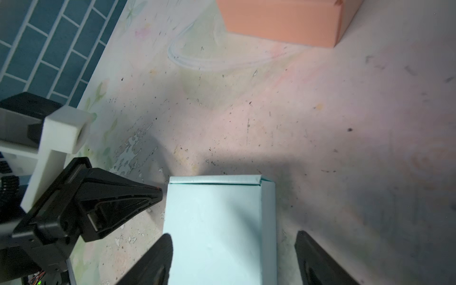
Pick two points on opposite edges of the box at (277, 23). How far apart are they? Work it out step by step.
Physical size ≈ 14.7 cm
Opposite edges: (225, 23), (349, 23)
Size in the image = 349 - 225 = 124 px
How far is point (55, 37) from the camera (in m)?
0.43
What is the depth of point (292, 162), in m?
0.16
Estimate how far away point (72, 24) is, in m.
0.44
